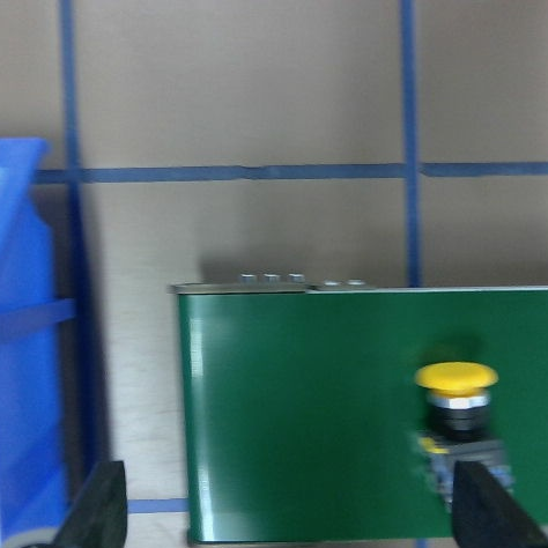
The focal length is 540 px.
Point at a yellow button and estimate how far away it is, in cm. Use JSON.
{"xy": [449, 378], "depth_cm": 31.1}
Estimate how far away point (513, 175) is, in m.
0.381
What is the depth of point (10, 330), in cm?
28.8
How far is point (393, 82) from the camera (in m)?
0.376
